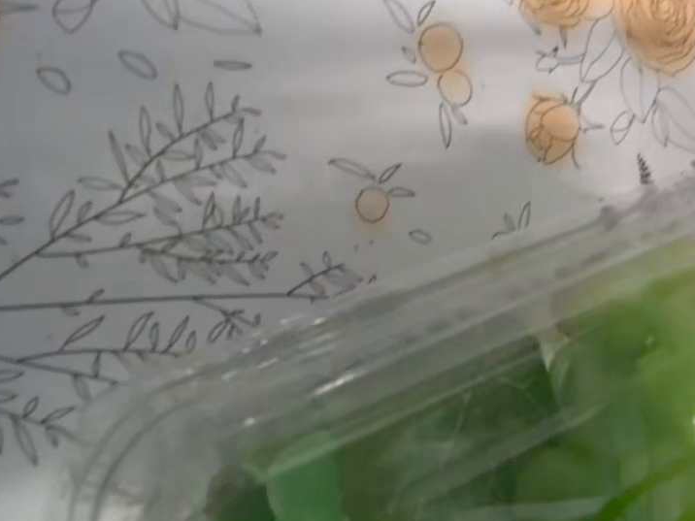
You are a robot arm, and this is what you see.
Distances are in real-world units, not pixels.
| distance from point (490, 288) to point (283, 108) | 6.7 centimetres |
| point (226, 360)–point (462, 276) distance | 6.1 centimetres |
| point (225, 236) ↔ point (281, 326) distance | 2.3 centimetres |
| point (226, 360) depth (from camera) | 14.8 centimetres |
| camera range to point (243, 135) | 14.8 centimetres |
